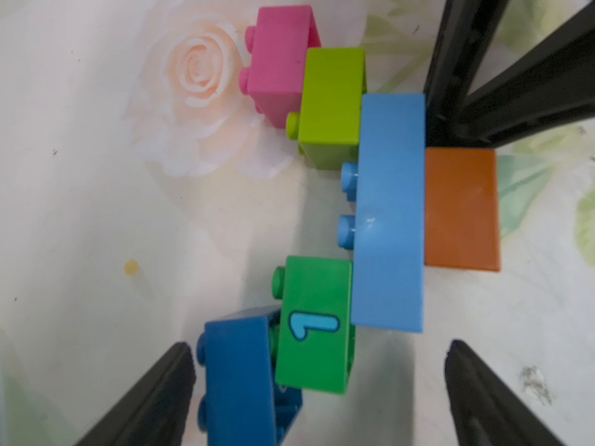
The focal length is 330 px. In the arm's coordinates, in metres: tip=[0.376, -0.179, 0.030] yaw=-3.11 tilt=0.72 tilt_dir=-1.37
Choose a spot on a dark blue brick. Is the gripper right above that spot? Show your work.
Dark blue brick: pixel (240, 390)
Going straight down, the gripper lands at: (323, 361)
Offset right in the image ~ -0.023 m
Offset up in the image ~ -0.007 m
Image right, in the arm's axes = (cos(yaw), sin(yaw)) = (cos(-3.11), sin(-3.11)) = (-1.000, -0.032)
Image up, in the arm's axes = (-sin(yaw), cos(yaw)) = (0.032, -1.000)
Move = offset right * image right + offset up * image up = -0.023 * (-1.000, -0.032) + (-0.007) * (0.032, -1.000) = (0.023, 0.008) m
Target = tip + move = (0.376, -0.179) + (0.023, 0.008) = (0.399, -0.171) m
Length of the move = sqrt(0.023**2 + 0.008**2) = 0.024 m
Lined up (within 0.02 m)? 0.024 >= 0.02, so no
